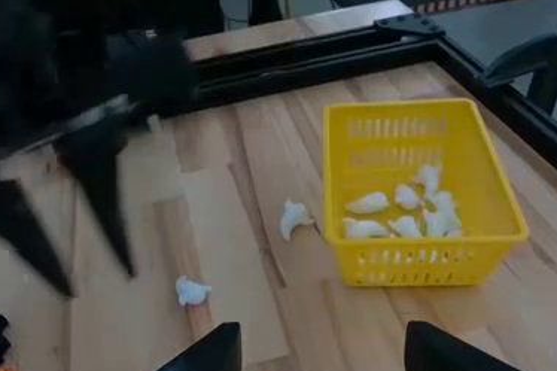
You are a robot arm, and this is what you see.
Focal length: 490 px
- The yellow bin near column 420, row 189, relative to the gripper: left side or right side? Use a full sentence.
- Aligning the TCP with the yellow bin near column 420, row 189 requires a shift to the right.
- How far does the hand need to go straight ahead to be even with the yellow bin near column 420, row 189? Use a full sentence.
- The axial distance from the jaws to the yellow bin near column 420, row 189 is 27.5 cm.
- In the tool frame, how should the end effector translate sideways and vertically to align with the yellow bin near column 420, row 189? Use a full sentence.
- In the end effector's frame, pointing the fingers straight at the yellow bin near column 420, row 189 calls for a shift of 10.2 cm to the right and 2.7 cm down.
